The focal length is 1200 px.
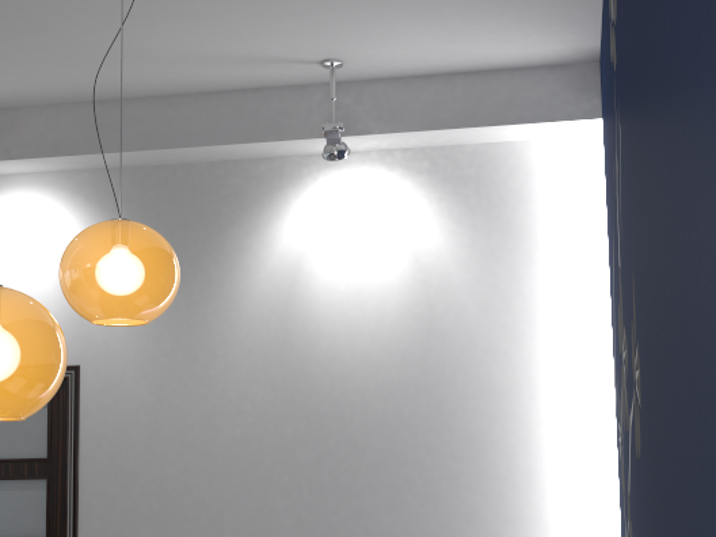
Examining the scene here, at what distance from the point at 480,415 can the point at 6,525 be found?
109 inches

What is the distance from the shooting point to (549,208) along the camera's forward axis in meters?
6.49

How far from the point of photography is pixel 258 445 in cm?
656

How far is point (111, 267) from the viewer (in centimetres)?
344

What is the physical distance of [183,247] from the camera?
269 inches

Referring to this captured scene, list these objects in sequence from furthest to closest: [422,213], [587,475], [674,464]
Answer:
[422,213] → [587,475] → [674,464]

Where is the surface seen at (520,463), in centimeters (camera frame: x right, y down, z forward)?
(85, 103, 629)

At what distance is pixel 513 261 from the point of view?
6481mm

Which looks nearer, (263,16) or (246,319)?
(263,16)

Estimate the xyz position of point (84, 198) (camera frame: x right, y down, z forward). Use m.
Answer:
(-1.58, -0.40, 6.99)

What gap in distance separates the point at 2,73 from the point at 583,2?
2.97m

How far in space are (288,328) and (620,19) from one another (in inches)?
126

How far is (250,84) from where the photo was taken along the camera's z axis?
652 cm

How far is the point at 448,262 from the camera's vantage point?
6.54 metres

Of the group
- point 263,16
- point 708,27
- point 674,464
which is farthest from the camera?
point 263,16

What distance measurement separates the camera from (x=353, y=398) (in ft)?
21.4

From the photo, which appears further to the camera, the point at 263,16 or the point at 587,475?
the point at 587,475

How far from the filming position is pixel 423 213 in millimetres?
6612

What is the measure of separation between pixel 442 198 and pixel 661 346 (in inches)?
158

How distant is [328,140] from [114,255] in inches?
111

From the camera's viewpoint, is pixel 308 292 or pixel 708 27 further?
pixel 308 292

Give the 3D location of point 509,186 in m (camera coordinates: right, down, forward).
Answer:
(0.82, -0.44, 6.56)

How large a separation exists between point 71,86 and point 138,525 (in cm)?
242
